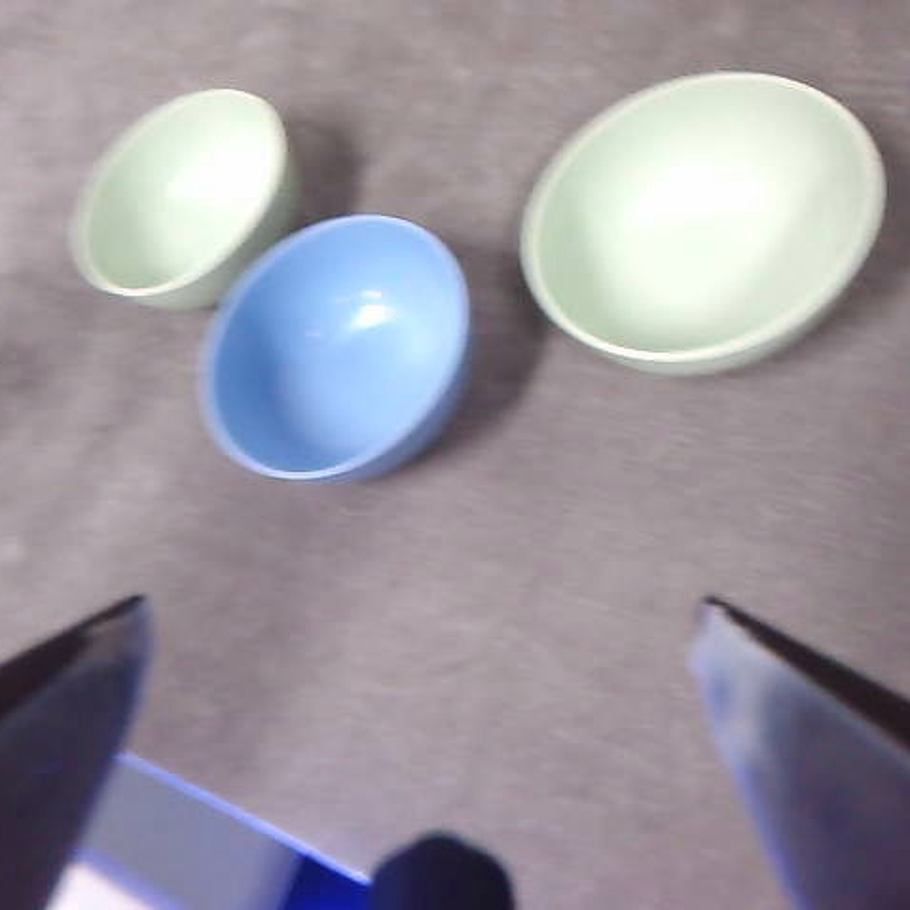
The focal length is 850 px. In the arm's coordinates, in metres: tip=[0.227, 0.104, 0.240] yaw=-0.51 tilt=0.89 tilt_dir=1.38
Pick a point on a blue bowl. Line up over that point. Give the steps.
Blue bowl: pixel (338, 345)
Spot straight below the gripper: (635, 776)
Error right in the image ≈ -0.136 m
Error up in the image ≈ 0.221 m
Image right, in the arm's axes = (cos(yaw), sin(yaw)) = (cos(-0.51), sin(-0.51)) = (0.873, -0.488)
Image up, in the arm's axes = (-sin(yaw), cos(yaw)) = (0.488, 0.873)
Move = error right · image right + error up · image up = -0.136 · (0.873, -0.488) + 0.221 · (0.488, 0.873) = (-0.011, 0.259) m
Target = tip + move = (0.227, 0.104) + (-0.011, 0.259) = (0.216, 0.363) m
Distance to move = √((-0.011)² + 0.259²) = 0.259 m
Lined up already (within 0.02 m)? 0.259 ≥ 0.02, so no
